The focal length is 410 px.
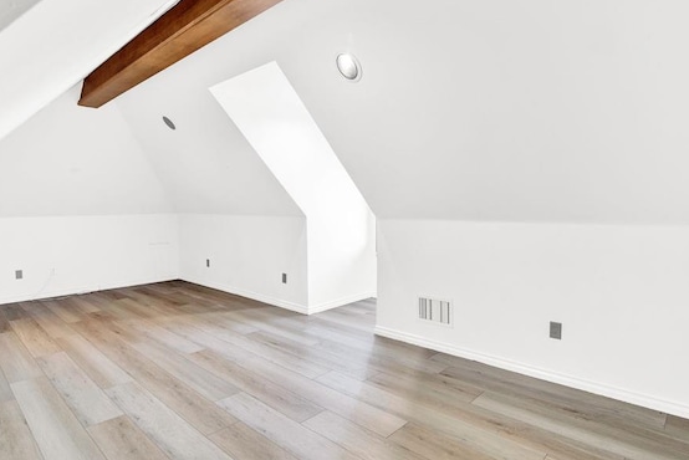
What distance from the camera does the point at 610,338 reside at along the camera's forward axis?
7.57 ft

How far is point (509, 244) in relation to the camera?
2624 millimetres

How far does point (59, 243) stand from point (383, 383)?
4.16 meters

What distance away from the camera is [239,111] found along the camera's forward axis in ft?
10.6

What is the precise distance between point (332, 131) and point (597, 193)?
161 cm

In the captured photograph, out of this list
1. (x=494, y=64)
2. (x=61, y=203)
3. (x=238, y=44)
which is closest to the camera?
(x=494, y=64)

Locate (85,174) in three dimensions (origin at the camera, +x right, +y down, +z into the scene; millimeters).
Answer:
(-2819, -601, 4302)

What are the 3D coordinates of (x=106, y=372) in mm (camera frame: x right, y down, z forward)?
(-1509, 901, 2520)

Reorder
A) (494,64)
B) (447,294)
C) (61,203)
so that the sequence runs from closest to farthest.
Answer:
(494,64) → (447,294) → (61,203)

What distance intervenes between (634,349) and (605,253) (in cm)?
53

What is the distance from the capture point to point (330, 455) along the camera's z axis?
175 centimetres

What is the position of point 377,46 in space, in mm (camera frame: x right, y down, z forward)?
(166, -941, 2102)

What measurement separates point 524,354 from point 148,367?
2401 millimetres

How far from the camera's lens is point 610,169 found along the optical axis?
205cm

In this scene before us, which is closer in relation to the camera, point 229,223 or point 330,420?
point 330,420

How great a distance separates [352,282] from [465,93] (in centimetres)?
266

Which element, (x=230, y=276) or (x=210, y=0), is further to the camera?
(x=230, y=276)

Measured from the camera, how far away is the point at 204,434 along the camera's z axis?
1873 mm

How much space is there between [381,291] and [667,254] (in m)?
1.82

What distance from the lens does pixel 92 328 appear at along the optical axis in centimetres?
339

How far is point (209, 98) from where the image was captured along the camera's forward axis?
3.16m

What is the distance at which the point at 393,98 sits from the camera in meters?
2.33

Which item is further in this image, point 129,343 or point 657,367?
point 129,343
